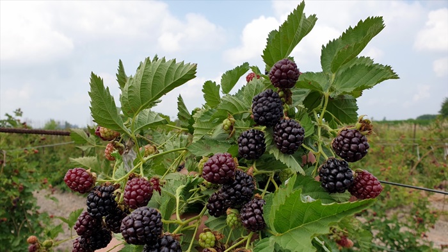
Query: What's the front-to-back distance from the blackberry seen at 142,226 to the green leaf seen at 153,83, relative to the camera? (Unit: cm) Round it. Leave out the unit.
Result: 5
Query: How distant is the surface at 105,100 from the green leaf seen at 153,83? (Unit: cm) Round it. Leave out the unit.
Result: 3
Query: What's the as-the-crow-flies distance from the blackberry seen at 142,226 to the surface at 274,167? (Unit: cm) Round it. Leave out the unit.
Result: 10
